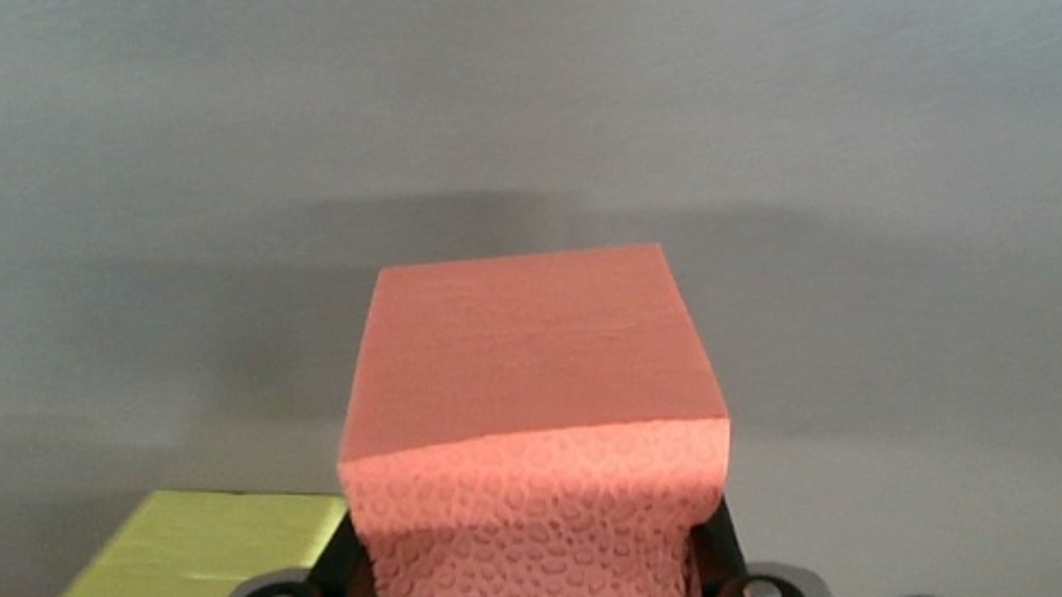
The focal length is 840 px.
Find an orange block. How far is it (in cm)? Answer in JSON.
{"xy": [535, 448], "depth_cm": 12.6}
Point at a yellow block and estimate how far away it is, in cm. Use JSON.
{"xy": [187, 545], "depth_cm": 24.5}
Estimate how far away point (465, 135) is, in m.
0.240
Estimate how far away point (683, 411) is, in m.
0.129
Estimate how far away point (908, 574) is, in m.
0.279
